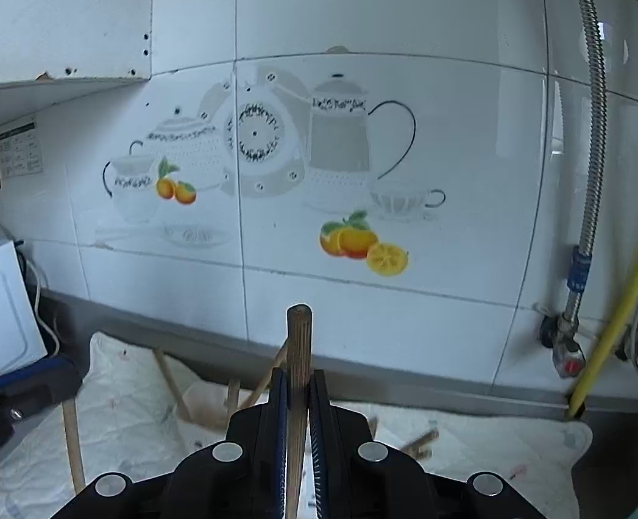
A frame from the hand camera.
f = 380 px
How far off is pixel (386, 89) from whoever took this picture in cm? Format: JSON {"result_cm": 34.5}
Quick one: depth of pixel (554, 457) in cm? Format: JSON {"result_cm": 38.0}
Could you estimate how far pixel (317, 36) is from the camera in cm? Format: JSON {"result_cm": 34.3}
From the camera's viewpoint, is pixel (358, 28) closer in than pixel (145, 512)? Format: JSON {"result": false}
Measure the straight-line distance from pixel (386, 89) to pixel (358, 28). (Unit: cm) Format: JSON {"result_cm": 7.2}
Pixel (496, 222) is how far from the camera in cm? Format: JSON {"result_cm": 35.8}
